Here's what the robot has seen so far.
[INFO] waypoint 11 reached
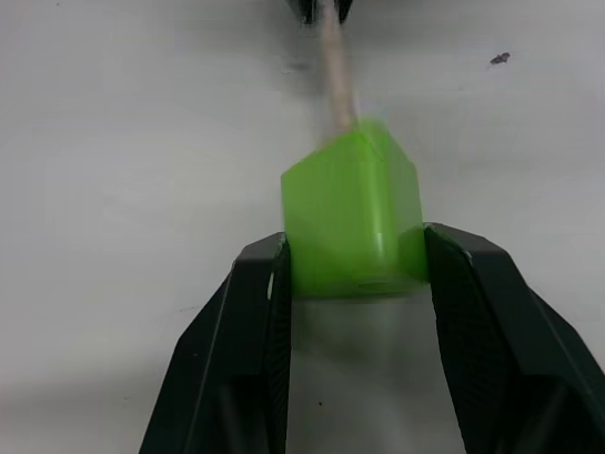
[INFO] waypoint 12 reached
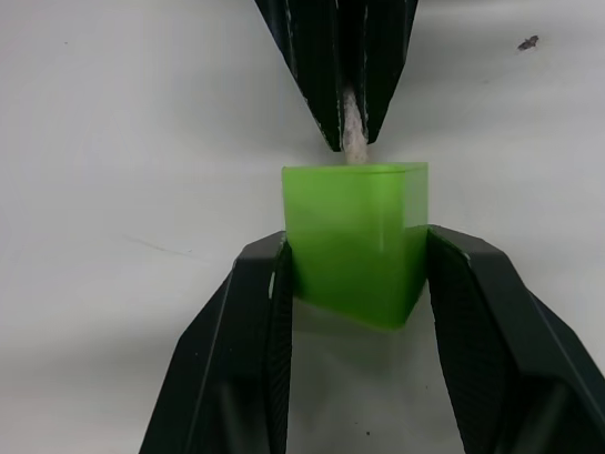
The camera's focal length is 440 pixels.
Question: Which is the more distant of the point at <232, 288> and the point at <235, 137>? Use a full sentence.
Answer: Checking the point at <232, 288> against the point at <235, 137>, the farther from the camera turns out to be the point at <235, 137>.

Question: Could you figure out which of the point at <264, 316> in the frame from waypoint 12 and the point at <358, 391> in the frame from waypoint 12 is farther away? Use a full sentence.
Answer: From the camera's viewpoint, the farther of the point at <264, 316> in the frame from waypoint 12 and the point at <358, 391> in the frame from waypoint 12 is the point at <358, 391> in the frame from waypoint 12.

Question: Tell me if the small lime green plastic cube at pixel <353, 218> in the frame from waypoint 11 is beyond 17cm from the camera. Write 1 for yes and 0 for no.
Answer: 0

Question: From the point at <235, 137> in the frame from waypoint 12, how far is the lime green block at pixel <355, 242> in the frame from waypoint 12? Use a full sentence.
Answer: The straight-line distance between the point at <235, 137> in the frame from waypoint 12 and the lime green block at pixel <355, 242> in the frame from waypoint 12 is 4.6cm.

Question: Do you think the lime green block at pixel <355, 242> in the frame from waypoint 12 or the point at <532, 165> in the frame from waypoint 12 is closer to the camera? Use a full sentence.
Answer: Of the two, the lime green block at pixel <355, 242> in the frame from waypoint 12 and the point at <532, 165> in the frame from waypoint 12, the one nearest the camera is the lime green block at pixel <355, 242> in the frame from waypoint 12.

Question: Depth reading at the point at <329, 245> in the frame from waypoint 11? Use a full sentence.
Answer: The camera is separated from the point at <329, 245> in the frame from waypoint 11 by 8.1cm.

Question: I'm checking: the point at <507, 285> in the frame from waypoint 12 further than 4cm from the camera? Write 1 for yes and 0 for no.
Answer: 1

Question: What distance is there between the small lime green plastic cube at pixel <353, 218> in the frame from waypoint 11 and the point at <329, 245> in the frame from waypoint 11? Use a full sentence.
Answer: Taking depth into account, the small lime green plastic cube at pixel <353, 218> in the frame from waypoint 11 and the point at <329, 245> in the frame from waypoint 11 are 0.8cm apart.

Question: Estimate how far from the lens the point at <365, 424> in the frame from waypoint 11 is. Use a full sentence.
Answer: Seen from the camera, the point at <365, 424> in the frame from waypoint 11 lies at a depth of 9.0cm.

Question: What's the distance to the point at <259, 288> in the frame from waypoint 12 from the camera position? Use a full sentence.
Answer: Looking through the camera, the point at <259, 288> in the frame from waypoint 12 is about 7.2cm away.

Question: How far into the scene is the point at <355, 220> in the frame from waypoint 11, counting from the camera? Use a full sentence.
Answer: Seen from the camera, the point at <355, 220> in the frame from waypoint 11 lies at a depth of 7.6cm.

